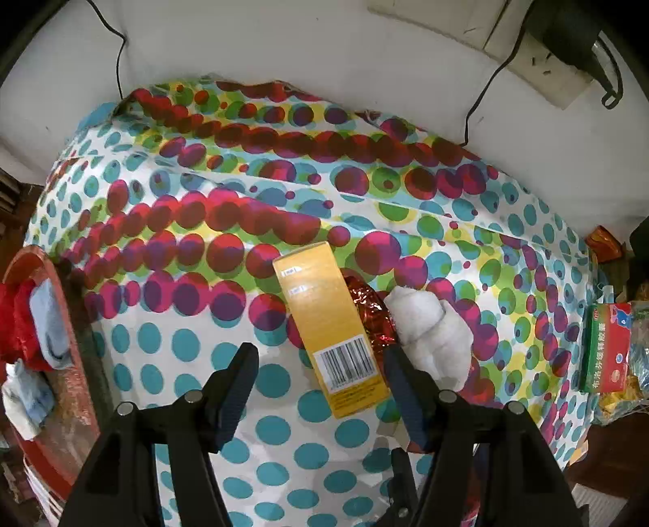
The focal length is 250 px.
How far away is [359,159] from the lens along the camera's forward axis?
187 millimetres

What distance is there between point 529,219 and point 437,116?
0.145m

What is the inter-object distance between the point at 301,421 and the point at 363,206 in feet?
0.535

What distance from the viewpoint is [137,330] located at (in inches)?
6.20

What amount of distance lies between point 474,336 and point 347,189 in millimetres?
155

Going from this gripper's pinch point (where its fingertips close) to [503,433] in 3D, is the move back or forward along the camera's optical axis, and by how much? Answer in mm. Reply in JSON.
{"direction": "back", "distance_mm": 79}

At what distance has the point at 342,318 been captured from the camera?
117 mm

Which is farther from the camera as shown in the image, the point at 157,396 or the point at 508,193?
the point at 508,193

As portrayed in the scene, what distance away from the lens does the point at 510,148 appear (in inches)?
6.34

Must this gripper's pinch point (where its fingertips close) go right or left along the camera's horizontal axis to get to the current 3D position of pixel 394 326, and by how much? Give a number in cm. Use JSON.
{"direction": "right", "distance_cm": 4.4}

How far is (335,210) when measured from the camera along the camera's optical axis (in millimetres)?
180

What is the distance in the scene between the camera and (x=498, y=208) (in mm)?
187

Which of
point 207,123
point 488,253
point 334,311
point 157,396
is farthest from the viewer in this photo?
point 207,123

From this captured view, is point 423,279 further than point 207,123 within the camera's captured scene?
No

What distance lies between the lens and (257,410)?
0.153 meters

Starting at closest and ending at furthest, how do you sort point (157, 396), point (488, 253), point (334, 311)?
point (334, 311)
point (157, 396)
point (488, 253)

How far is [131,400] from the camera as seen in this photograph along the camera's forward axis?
0.146m

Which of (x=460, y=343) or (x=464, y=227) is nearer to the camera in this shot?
(x=460, y=343)

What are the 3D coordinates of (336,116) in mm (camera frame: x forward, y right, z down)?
(185, 14, -143)

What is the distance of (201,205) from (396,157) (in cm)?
16.6

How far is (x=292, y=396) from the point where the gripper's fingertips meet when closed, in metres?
0.054

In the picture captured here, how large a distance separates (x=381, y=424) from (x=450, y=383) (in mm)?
61

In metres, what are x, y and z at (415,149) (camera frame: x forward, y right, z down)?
(0.190, 0.086, -0.118)

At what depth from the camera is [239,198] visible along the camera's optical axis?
16.6cm

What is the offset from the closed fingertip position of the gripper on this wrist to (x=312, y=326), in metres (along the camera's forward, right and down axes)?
(-0.014, -0.004, -0.013)

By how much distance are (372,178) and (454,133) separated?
0.101 meters

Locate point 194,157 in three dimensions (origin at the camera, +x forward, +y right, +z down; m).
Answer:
(0.186, -0.114, -0.112)
